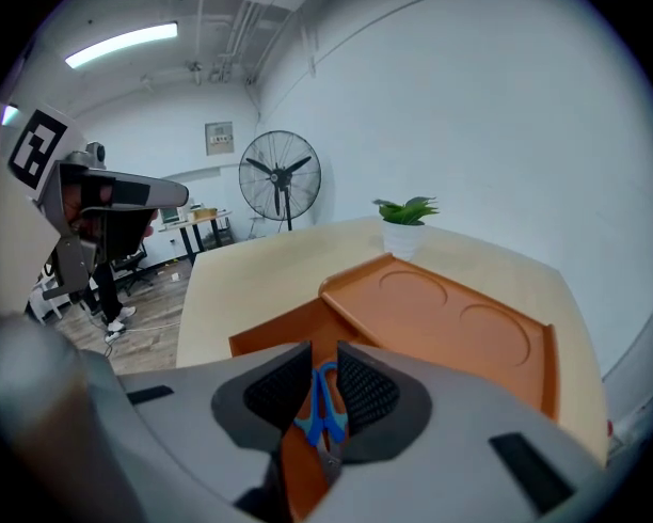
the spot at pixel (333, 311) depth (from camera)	19.1 cm
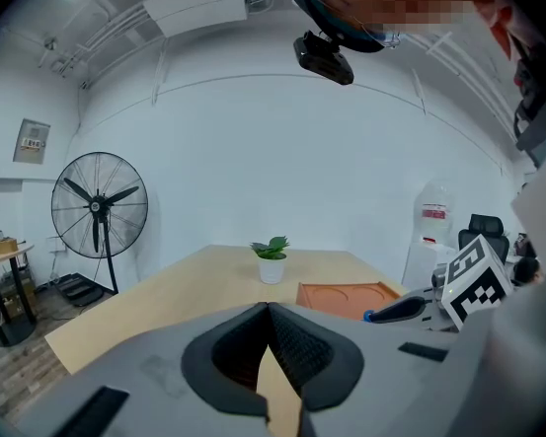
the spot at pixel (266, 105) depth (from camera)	93.9 cm
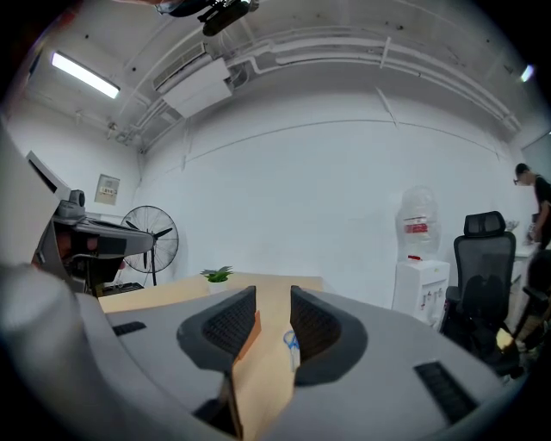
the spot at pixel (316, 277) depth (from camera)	89.6 cm
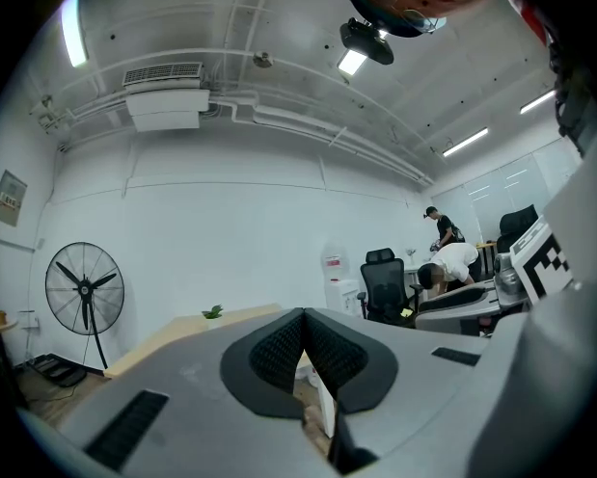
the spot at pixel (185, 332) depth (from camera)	69.4 cm
